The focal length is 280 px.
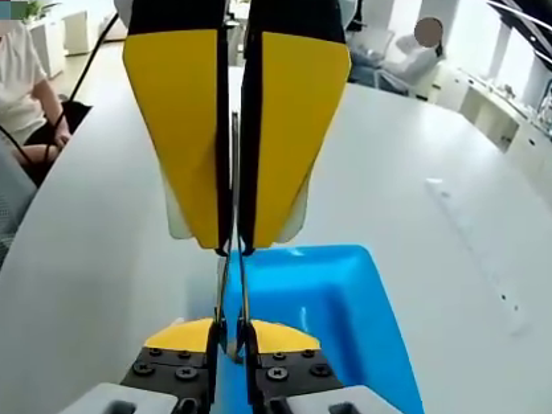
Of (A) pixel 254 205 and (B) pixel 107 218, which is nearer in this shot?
(A) pixel 254 205

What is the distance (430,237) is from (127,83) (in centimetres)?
62.7

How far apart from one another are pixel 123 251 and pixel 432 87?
153.13 inches

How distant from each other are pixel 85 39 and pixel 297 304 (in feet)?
13.484

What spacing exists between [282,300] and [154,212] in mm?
157

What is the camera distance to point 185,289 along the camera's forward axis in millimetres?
219

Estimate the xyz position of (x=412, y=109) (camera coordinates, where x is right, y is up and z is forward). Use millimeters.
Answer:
(418, 283, 733)

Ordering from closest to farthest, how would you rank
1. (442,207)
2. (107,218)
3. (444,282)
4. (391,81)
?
(107,218) → (444,282) → (442,207) → (391,81)

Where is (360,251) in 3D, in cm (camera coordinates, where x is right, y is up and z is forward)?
(7.0, -3.7, 22.2)

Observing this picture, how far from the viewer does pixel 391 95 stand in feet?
2.556

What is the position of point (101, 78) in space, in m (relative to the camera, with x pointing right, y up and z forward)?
(-1.678, 1.270, 2.144)

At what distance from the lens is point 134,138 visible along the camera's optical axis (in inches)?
14.11

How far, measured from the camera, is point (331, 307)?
0.762ft

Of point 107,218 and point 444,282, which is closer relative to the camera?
point 107,218

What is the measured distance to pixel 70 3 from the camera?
2.389 m

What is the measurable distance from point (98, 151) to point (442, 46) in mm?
2408

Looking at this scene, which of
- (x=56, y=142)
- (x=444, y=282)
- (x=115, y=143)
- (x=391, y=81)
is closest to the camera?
(x=444, y=282)

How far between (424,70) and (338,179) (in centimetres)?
192.7

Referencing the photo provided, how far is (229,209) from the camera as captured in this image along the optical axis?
0.192 feet

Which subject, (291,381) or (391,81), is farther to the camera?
(391,81)

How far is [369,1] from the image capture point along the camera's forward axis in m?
2.903

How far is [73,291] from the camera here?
0.184m

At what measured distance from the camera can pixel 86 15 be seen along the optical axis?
2.351 meters
